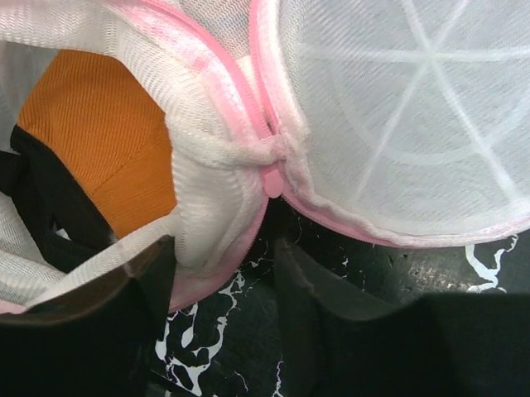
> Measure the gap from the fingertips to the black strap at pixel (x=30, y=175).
About 11.6 centimetres straight-line.
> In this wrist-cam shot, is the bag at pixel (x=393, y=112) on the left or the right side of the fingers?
Hmm, right.
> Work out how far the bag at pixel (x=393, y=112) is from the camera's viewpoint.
Close to 14.9 centimetres.
